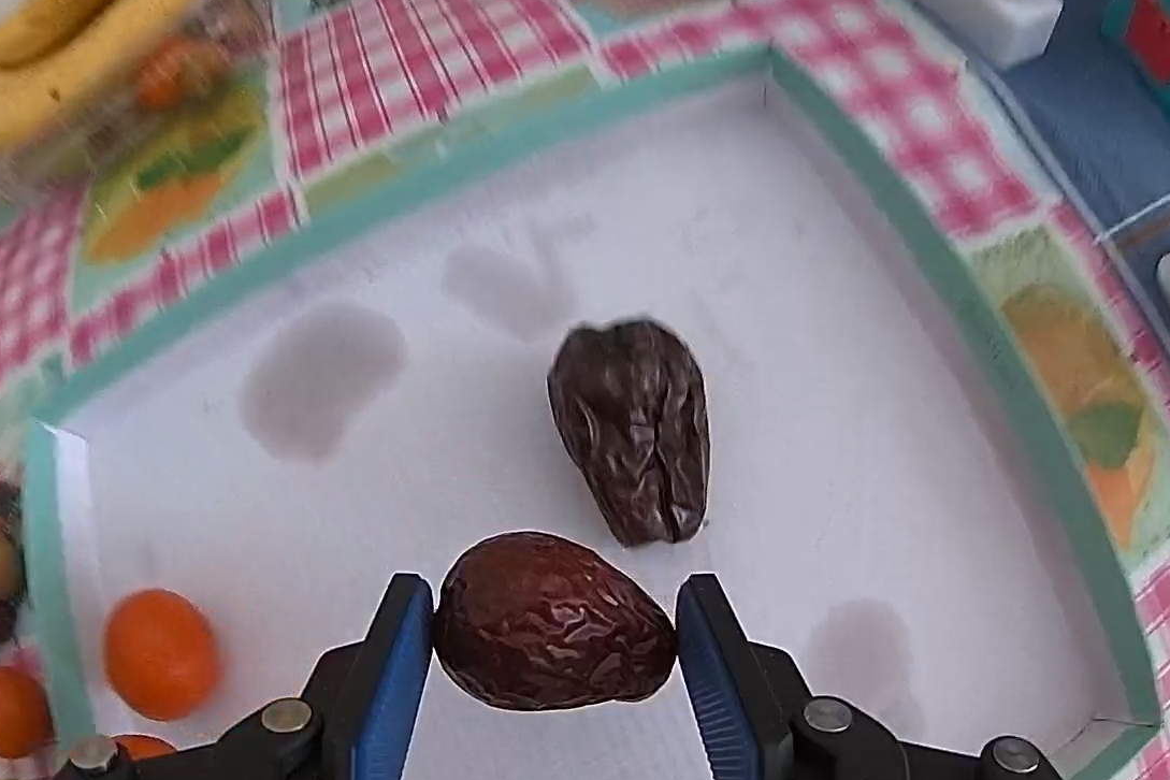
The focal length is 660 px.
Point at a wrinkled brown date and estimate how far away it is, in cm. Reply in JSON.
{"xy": [536, 626], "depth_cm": 10.8}
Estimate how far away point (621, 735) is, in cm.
15.3
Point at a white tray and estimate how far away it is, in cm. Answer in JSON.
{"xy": [291, 443], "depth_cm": 19.5}
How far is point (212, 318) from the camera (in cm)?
19.8
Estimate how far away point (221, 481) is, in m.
0.196
